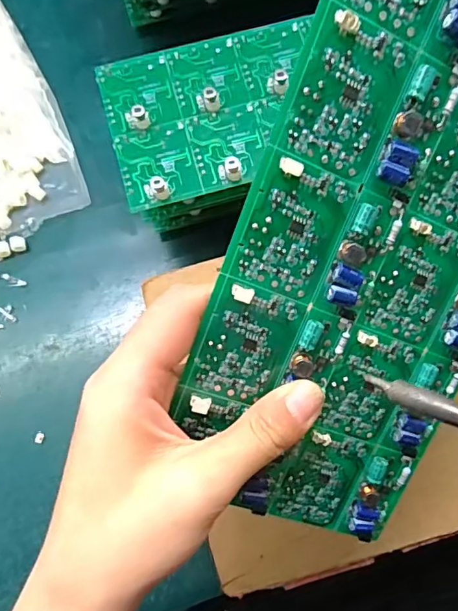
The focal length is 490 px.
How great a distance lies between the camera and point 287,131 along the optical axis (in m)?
0.162

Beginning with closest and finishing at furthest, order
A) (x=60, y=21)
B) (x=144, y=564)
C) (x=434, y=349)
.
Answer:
1. (x=144, y=564)
2. (x=434, y=349)
3. (x=60, y=21)

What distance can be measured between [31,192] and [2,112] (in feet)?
0.202

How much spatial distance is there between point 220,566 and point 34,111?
1.156 ft

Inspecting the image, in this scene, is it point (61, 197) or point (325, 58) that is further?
point (61, 197)

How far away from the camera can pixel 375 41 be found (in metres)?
0.155

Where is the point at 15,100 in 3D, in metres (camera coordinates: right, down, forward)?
(-0.152, -0.148, 0.410)

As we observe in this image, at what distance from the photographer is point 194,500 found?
0.149m

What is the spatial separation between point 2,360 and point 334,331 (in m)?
0.269

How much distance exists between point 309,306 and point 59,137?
30.6cm

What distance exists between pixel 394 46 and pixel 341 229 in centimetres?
5.9

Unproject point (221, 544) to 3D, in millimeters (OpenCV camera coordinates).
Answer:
(-3, 143, 281)

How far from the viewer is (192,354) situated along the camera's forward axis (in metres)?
0.181

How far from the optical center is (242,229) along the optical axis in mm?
170

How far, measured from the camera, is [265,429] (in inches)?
6.55

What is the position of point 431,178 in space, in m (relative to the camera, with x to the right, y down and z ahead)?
(0.072, -0.044, 0.165)

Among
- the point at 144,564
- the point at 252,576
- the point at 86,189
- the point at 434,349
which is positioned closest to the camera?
the point at 144,564

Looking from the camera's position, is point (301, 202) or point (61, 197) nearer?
point (301, 202)

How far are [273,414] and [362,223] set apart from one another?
0.073 meters

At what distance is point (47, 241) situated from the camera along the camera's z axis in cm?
38.9

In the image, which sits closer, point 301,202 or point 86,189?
point 301,202

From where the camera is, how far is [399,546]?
26.6 cm

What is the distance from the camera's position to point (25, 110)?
409mm
